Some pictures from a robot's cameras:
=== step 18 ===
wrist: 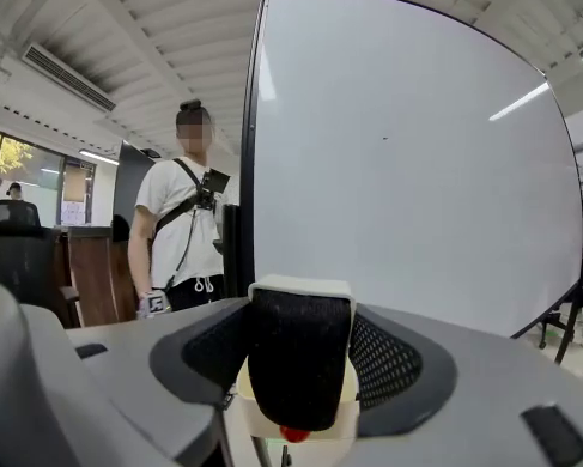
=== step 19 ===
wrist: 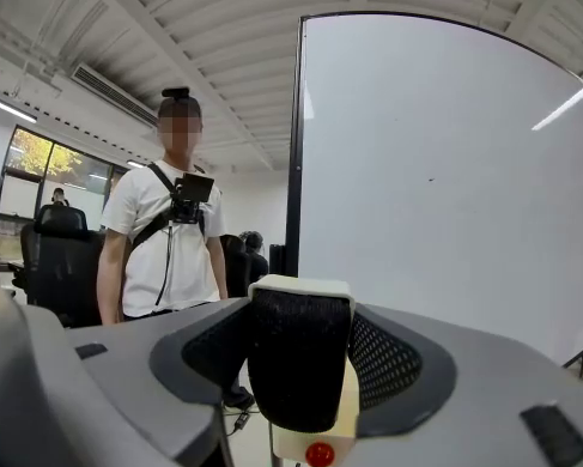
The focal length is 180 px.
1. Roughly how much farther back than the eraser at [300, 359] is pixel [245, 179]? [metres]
From the camera, pixel [245, 179] is more distant than the eraser at [300, 359] by 3.667 meters.
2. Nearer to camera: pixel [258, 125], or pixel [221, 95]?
Of pixel [258, 125] and pixel [221, 95], the lower depth value goes to pixel [221, 95].
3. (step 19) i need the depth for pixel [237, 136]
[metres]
Looking through the camera, pixel [237, 136] is about 2.776 meters away.
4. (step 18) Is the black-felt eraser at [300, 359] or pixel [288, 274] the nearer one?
Of the black-felt eraser at [300, 359] and pixel [288, 274], the shallower in depth is the black-felt eraser at [300, 359].
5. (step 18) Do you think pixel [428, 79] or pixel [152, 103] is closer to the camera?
Comparing pixel [428, 79] and pixel [152, 103], the smaller distance from the camera belongs to pixel [428, 79].
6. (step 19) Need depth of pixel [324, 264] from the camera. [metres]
The distance between the lens and pixel [324, 264] is 0.246 meters.
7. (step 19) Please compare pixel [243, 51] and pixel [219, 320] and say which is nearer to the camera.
Between pixel [243, 51] and pixel [219, 320], the lens is nearest to pixel [219, 320].
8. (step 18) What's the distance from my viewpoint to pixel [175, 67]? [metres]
Along the camera's viewing axis, pixel [175, 67] is 1.399 meters out.
